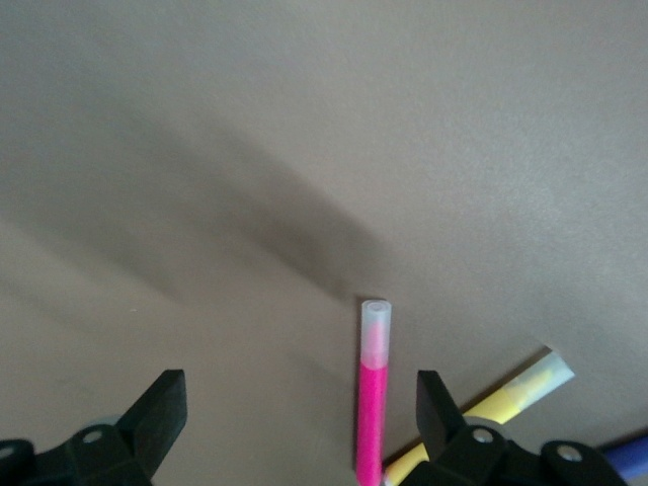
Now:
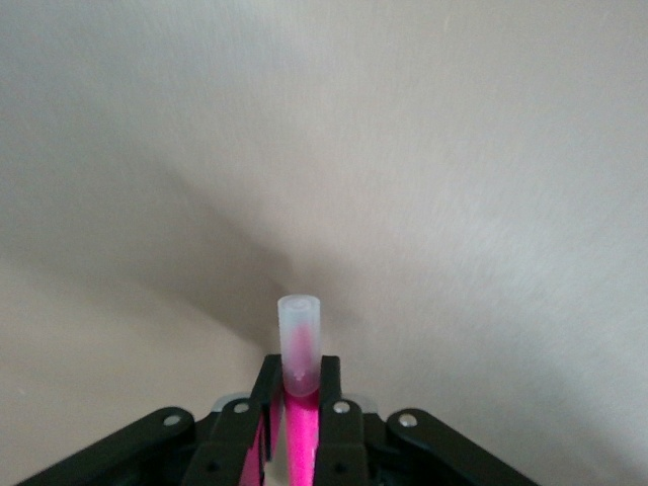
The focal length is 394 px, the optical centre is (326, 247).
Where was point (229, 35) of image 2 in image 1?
out of view
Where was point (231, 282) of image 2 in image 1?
[318, 198]
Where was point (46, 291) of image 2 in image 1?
[145, 215]
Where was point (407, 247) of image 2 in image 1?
[494, 151]
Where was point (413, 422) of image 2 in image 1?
on the gripper
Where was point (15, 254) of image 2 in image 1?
[116, 182]
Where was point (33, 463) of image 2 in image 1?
[144, 375]
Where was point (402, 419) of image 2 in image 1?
on the gripper
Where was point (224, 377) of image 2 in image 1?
[312, 291]
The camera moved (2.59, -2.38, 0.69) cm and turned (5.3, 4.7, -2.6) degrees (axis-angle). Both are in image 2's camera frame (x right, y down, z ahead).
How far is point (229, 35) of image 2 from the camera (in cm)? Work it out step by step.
In image 1: out of view, so can't triangulate
Depth by eye ≈ 16.0 cm
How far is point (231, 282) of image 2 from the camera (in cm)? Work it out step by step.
In image 1: (318, 198)
Lens distortion: small
Without the rotation = (318, 198) rotated by (-5.3, -4.7, 2.6) degrees = (287, 234)
Disparity in x = 287 - 231 = 56 px
Pixels from centre = 287 - 326 = -39 px
Depth = (focal length · move right - pixels from centre · move ahead) / disparity = (394 · 2.59 - (-39) · 0.69) / 56 = (1020.46 - (-26.91)) / 56 = 1047.37 / 56 = 18.7 cm
